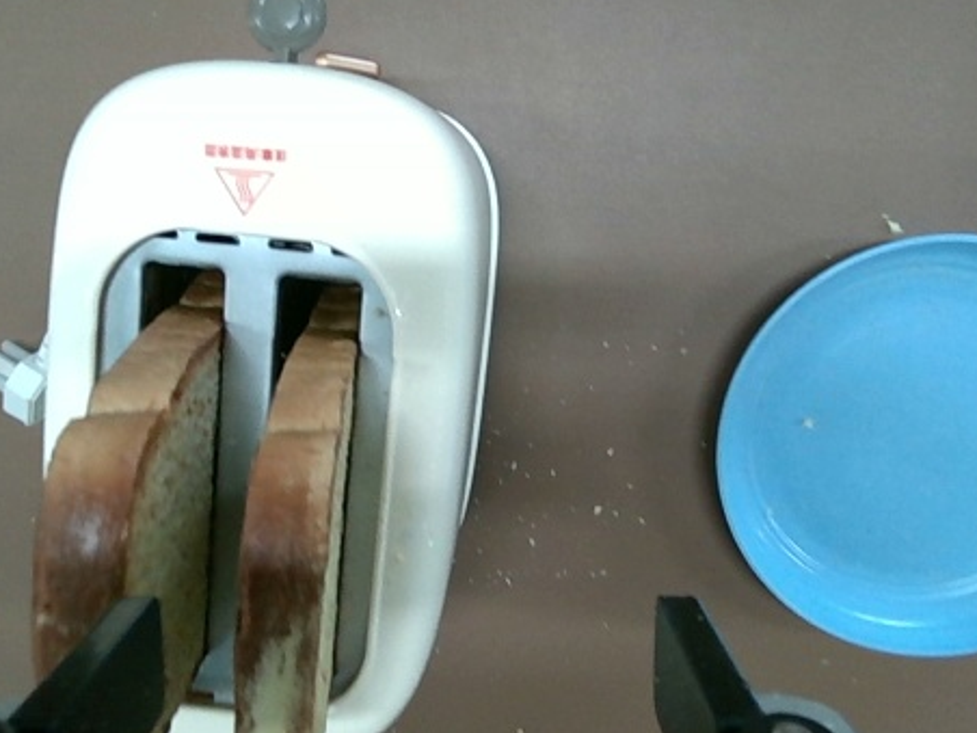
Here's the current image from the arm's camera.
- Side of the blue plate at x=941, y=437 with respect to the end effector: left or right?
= right
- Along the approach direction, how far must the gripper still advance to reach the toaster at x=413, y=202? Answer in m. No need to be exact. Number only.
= 0.09
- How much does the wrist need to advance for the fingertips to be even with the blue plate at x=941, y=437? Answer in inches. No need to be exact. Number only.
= 9
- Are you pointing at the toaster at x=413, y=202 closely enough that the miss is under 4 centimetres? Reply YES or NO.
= NO
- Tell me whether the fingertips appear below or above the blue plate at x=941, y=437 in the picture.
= below
